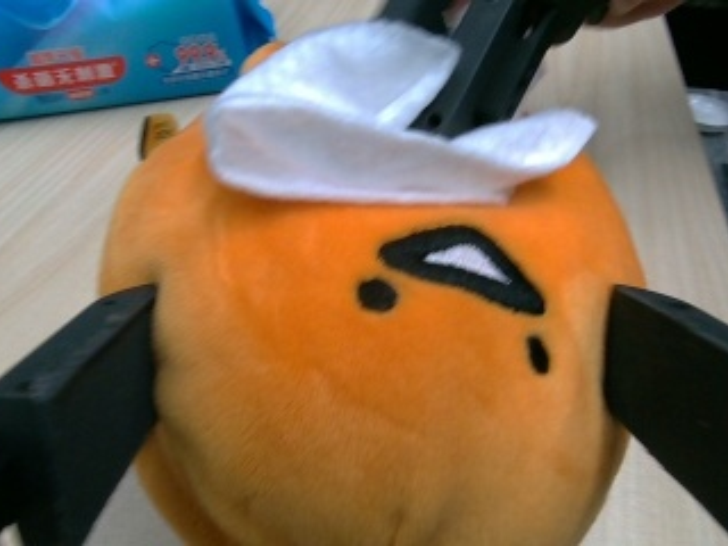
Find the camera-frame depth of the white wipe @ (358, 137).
8.5 cm
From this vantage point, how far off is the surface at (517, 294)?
8.9 cm
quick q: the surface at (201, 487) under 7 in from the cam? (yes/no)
yes
